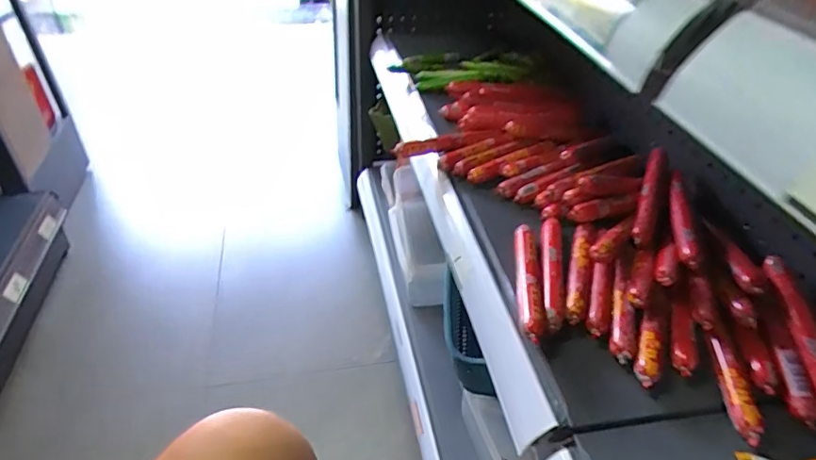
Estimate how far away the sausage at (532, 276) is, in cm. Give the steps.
Opposite edges: (524, 223), (537, 344)
Actual size ≈ 11.1 cm
Size in pixels = sqrt((537 - 524)^2 + (344 - 223)^2) = 122 px
Focal length ≈ 530 px
Depth = focal length * actual size / size in pixels = 530 * 11.1 / 122 = 48.2 cm
